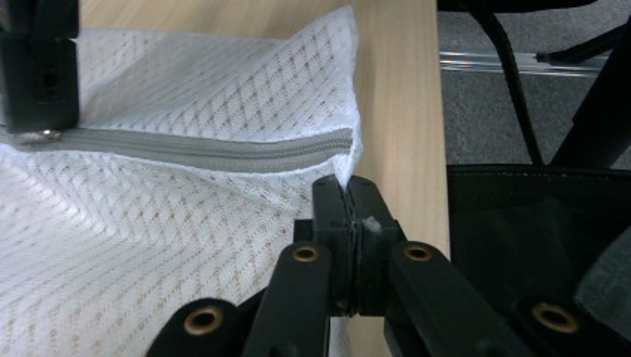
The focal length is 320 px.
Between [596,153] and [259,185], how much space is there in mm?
294

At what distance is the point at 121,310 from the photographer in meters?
0.117

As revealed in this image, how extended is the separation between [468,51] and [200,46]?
102.5 cm

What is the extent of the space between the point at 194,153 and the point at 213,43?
82 mm

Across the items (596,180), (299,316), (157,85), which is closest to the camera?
(299,316)

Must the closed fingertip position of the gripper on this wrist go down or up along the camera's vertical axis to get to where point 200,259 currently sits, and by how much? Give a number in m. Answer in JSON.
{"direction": "down", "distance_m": 0.021}

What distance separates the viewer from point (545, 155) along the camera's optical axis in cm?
82.0

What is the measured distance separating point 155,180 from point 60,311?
5.8 centimetres

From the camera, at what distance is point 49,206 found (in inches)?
5.67

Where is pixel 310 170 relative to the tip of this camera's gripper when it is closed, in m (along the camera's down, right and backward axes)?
(-0.011, -0.012, -0.007)

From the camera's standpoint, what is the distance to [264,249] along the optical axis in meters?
0.111

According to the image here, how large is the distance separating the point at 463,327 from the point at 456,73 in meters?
1.072

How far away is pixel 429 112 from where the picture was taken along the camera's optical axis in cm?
15.9

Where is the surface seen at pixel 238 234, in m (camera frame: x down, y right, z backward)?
(0.020, -0.028, -0.117)

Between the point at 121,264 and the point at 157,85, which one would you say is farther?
the point at 157,85

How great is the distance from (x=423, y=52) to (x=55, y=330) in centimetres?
21.0

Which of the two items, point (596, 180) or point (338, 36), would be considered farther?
point (596, 180)

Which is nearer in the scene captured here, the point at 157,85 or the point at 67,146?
the point at 67,146

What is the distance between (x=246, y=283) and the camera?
10.4 cm

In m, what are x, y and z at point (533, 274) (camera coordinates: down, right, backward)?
(0.050, 0.113, -0.166)

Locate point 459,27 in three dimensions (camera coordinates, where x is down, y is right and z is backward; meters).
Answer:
(-0.500, 0.474, -1.060)

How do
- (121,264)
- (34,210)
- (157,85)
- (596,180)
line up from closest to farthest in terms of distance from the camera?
(121,264) < (34,210) < (157,85) < (596,180)

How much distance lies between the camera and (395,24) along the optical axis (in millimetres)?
196

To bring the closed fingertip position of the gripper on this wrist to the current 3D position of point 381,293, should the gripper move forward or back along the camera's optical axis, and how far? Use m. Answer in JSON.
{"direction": "back", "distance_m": 0.036}

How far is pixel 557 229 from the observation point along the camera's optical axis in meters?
0.184

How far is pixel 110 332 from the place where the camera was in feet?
0.374

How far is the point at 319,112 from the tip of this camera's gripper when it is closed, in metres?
0.049
